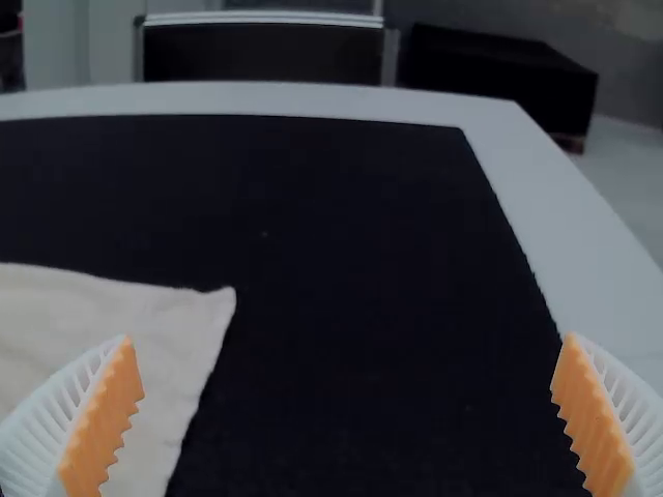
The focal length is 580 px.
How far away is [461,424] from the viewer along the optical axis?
0.345 meters

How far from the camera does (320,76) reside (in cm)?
157.0

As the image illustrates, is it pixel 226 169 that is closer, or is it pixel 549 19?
pixel 226 169

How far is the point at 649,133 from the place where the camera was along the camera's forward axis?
376.7cm

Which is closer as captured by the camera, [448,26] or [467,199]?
[467,199]

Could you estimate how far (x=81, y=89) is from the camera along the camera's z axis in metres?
1.010

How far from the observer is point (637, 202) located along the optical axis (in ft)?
8.415

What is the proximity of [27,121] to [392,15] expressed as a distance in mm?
3287

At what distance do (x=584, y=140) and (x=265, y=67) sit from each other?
2.198 metres

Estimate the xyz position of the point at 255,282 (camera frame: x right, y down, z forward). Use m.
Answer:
(-0.068, 0.019, 0.466)

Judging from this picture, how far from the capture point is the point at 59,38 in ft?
10.135

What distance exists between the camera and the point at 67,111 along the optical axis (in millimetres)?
872

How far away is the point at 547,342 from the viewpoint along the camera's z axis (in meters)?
0.421

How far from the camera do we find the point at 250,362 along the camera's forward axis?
38.3 cm

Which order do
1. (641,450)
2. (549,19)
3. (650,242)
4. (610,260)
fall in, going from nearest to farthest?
(641,450) → (610,260) → (650,242) → (549,19)

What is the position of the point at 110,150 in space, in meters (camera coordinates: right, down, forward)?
(-0.305, -0.145, 0.696)

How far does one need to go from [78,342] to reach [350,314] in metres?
0.211

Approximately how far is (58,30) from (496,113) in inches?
127.15

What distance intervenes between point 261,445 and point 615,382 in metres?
0.256

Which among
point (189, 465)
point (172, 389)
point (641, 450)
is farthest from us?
point (172, 389)

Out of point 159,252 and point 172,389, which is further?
point 159,252

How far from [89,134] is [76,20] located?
3128 millimetres

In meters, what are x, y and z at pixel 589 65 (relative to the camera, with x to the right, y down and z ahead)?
(1.888, -1.457, 3.687)
